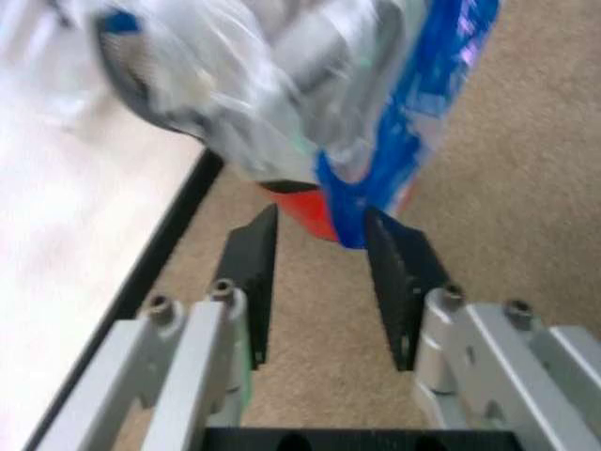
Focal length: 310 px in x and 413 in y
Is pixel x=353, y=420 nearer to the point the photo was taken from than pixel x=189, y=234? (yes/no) yes
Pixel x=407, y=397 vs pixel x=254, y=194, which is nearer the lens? pixel x=407, y=397
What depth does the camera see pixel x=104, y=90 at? roughly 377 mm
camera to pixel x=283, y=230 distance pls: roughly 483 mm
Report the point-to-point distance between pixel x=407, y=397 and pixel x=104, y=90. roughly 462 mm
